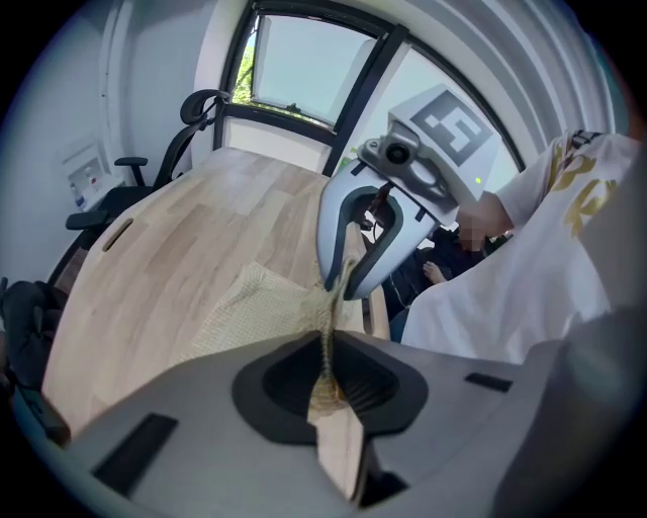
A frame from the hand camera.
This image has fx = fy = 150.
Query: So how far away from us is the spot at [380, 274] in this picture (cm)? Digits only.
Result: 11.6
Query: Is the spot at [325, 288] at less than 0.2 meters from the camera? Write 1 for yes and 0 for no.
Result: 1
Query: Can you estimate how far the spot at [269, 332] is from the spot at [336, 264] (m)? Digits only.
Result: 0.192
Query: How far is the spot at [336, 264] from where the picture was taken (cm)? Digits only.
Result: 11.9
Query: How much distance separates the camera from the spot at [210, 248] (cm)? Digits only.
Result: 29.1
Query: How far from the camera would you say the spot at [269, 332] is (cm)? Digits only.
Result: 23.1
